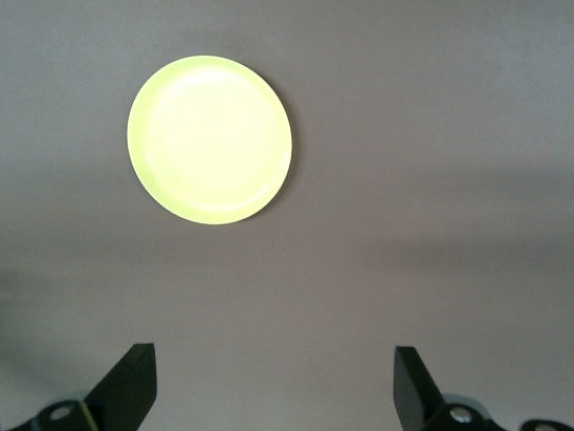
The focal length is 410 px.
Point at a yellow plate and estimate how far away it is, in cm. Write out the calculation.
Position in the image: (210, 136)
Endpoints: (210, 56), (210, 223)
Size in pixels = 223 − 56 = 167 px
Physical size ≈ 18.6 cm
Distance from the camera = focal length × physical size ÷ size in pixels = 410 × 18.6 ÷ 167 = 45.7 cm
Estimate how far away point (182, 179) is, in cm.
47.2
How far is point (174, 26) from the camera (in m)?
0.437
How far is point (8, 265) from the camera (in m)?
0.525
